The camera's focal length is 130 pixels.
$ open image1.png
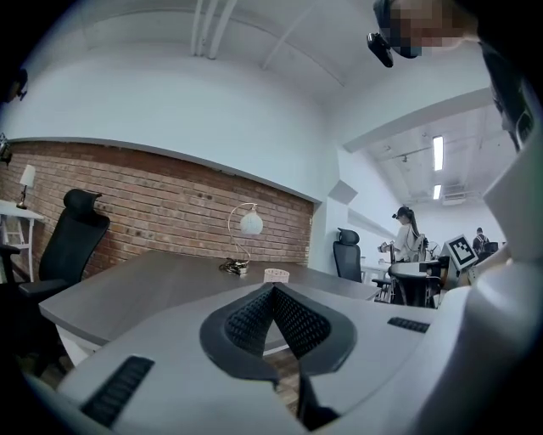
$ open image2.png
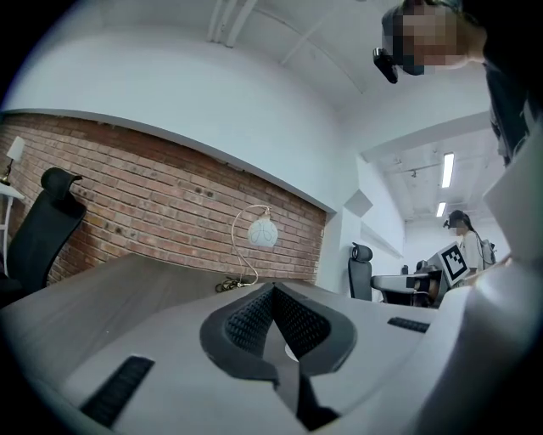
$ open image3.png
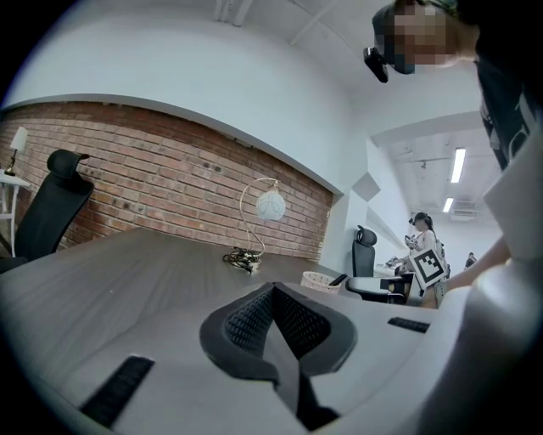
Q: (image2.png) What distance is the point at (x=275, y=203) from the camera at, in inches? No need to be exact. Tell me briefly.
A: The distance between the lens and the point at (x=275, y=203) is 39 in.
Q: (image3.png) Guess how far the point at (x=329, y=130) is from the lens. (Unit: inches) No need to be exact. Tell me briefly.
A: The estimated depth of the point at (x=329, y=130) from the camera is 41 in.
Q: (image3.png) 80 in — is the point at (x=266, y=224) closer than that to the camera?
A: yep
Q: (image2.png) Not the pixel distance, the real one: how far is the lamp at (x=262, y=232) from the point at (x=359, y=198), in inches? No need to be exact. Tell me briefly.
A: The distance separating the lamp at (x=262, y=232) and the point at (x=359, y=198) is roughly 43 in.
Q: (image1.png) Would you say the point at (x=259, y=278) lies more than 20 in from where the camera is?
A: yep
